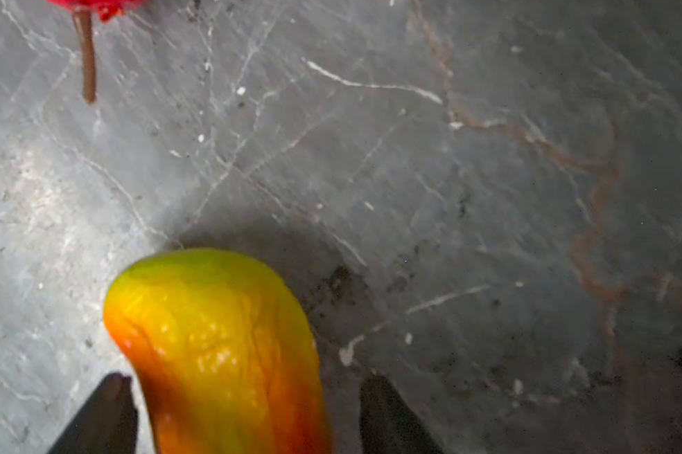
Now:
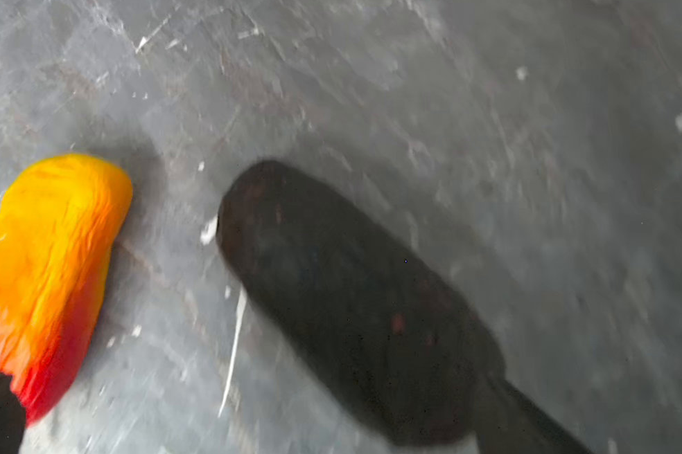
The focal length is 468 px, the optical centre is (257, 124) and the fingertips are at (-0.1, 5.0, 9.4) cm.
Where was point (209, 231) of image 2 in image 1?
out of view
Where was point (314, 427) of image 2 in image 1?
[536, 1]
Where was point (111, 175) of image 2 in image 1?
out of view
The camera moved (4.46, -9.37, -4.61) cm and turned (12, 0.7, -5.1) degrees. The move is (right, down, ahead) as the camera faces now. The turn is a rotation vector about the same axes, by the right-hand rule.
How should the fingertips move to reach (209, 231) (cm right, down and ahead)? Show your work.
In image 1: out of view, so can't triangulate
Depth ≈ 17.2 cm
Right of the camera ≈ -1.7 cm
Down from the camera ≈ 3.7 cm
From the fingertips = (right, down, depth) − fingertips = (-1.7, 3.7, 17.2) − (-0.1, 5.0, 9.4) = (-1.6, -1.3, 7.8) cm
Is that point where the fingertips would close? no
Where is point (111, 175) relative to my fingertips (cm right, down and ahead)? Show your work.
In image 1: out of view, so can't triangulate
Depth ≈ 15.9 cm
Right of the camera = (x − centre x) × depth ÷ focal length = (111 − 257) × 15.9 ÷ 468 = -5.0 cm
Down from the camera = (y − centre y) × depth ÷ focal length = (175 − 124) × 15.9 ÷ 468 = 1.7 cm
From the fingertips = (right, down, depth) − fingertips = (-5.0, 1.7, 15.9) − (-0.1, 5.0, 9.4) = (-4.9, -3.3, 6.5) cm
Is that point where the fingertips would close? no
